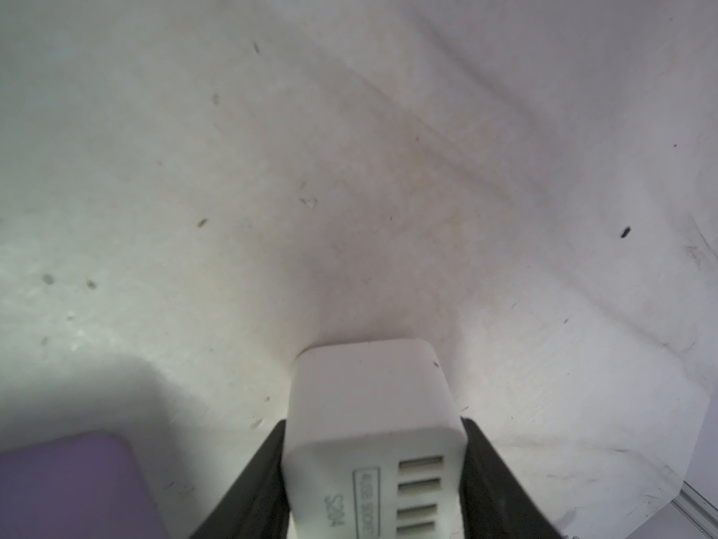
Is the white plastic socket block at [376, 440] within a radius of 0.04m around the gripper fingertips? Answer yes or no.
Yes.

